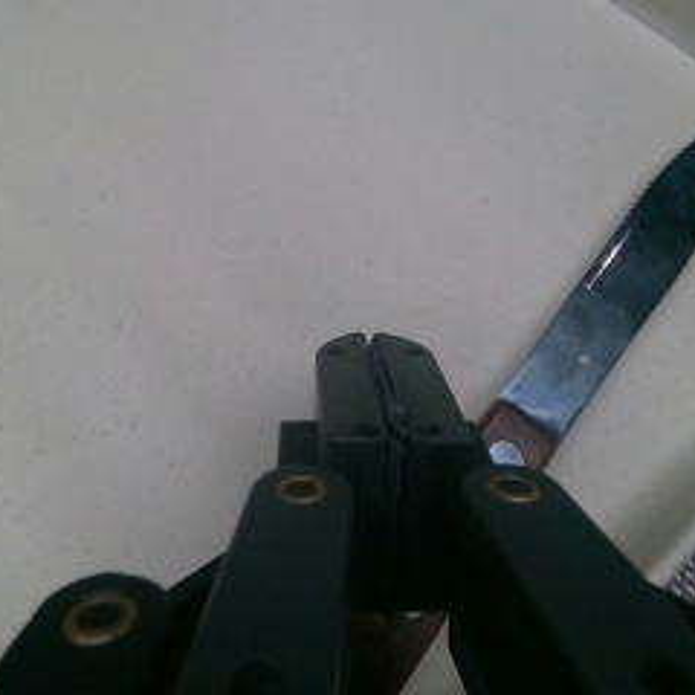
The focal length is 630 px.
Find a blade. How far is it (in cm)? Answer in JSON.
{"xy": [525, 424], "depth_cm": 11.0}
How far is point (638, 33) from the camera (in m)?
0.164
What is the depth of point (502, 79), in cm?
15.4
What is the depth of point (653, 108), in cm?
15.2
